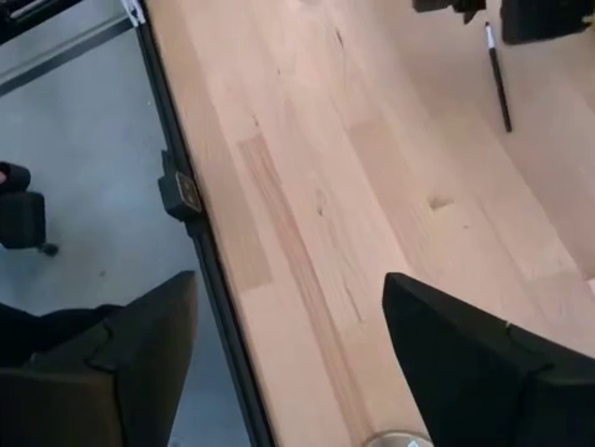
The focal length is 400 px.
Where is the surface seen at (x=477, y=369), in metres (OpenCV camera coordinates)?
(0.031, 0.025, 0.072)

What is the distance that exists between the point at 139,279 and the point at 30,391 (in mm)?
1467

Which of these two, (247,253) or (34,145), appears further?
(34,145)

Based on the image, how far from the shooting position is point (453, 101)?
0.47m

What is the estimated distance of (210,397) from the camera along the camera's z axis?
1.29m

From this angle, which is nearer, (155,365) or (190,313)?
(155,365)

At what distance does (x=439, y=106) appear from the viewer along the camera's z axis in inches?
18.72

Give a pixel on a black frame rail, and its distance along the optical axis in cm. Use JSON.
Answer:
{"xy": [197, 236], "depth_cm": 47.9}

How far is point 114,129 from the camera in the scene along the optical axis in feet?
5.19

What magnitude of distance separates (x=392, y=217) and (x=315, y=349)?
0.16m

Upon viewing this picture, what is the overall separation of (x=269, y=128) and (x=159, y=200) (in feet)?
3.51

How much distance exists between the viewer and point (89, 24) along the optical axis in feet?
5.80

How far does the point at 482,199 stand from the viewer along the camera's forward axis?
0.44m

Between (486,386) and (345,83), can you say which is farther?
(345,83)

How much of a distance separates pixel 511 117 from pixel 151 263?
4.046 feet

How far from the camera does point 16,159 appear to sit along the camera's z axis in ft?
5.39

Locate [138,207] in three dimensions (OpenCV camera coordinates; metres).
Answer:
(-0.603, -0.059, 1.469)

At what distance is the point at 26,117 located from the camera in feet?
5.56
